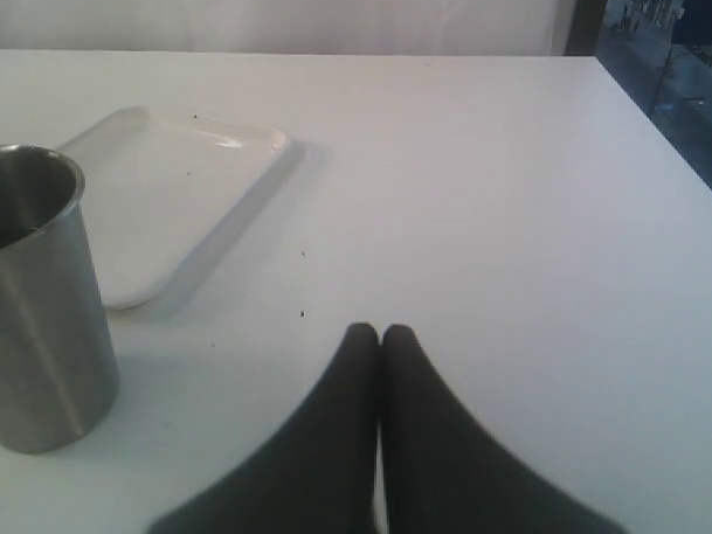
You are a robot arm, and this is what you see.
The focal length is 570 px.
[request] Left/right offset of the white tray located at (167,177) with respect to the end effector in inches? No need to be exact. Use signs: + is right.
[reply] -7
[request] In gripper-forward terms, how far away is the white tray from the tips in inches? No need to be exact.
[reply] 15
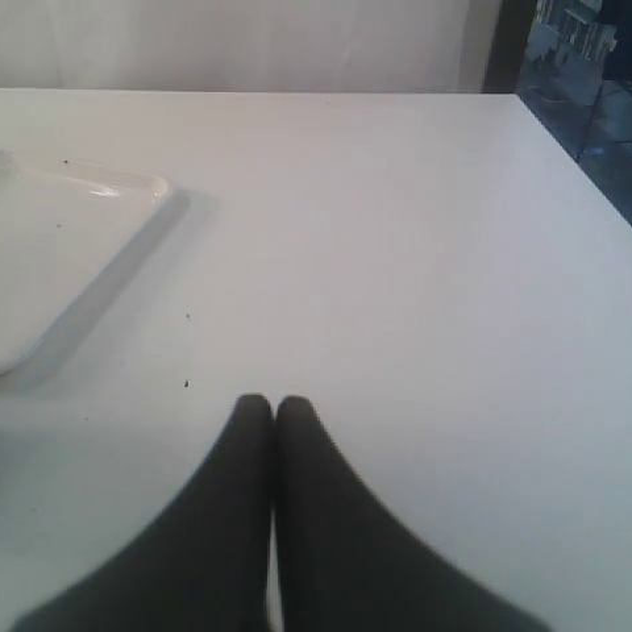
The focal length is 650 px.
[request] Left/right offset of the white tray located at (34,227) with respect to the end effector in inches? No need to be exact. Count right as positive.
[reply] -7
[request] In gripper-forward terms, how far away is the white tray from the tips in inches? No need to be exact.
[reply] 15
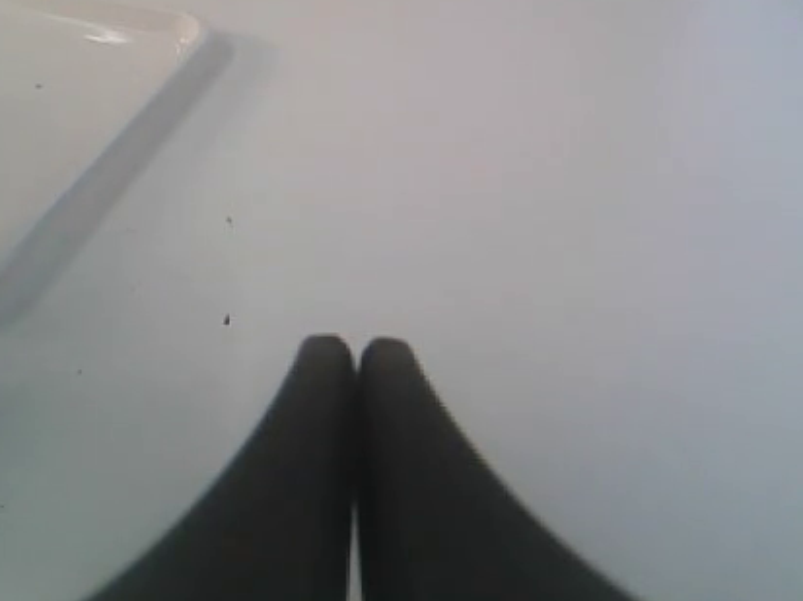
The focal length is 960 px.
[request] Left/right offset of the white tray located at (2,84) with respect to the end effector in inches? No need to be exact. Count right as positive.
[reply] -7
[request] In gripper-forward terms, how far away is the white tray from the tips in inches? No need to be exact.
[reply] 15
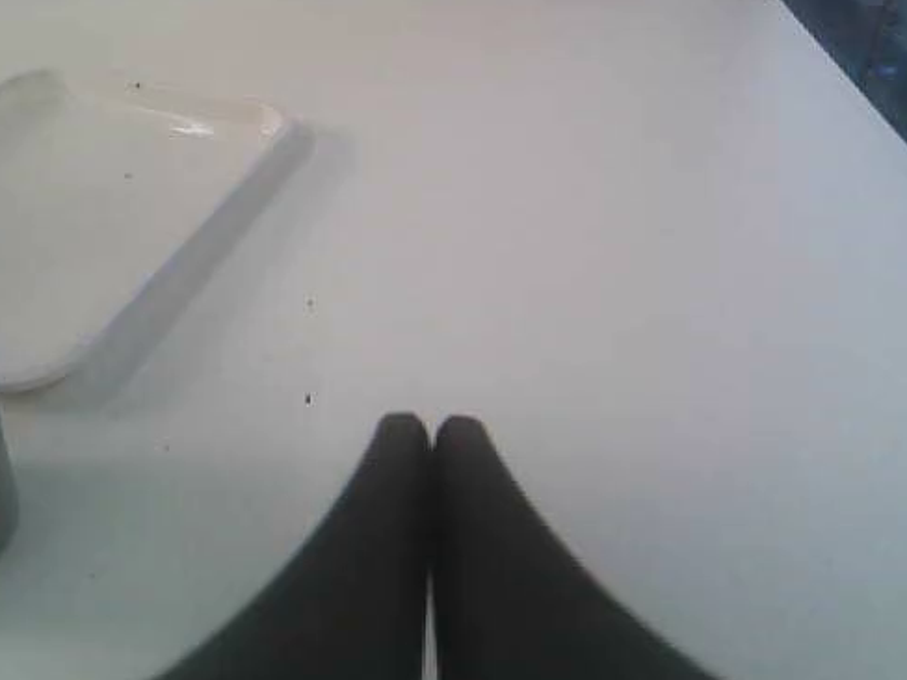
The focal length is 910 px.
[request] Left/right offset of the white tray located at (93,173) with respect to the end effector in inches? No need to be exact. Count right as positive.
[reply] -7
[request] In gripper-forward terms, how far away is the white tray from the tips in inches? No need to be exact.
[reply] 15
